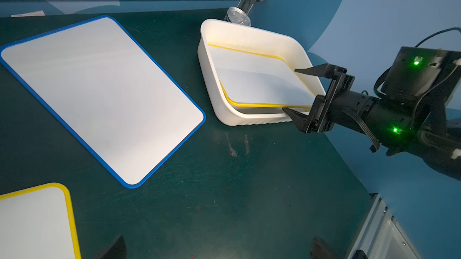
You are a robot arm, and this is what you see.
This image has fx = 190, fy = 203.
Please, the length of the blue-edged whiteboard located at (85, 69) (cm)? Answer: 29.3 centimetres
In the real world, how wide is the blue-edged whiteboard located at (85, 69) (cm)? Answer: 20.3 centimetres
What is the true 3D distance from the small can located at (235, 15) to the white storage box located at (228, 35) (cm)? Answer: 7.0 centimetres
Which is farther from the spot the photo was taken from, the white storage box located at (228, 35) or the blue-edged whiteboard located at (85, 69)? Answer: The white storage box
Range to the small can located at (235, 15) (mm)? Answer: 486 millimetres
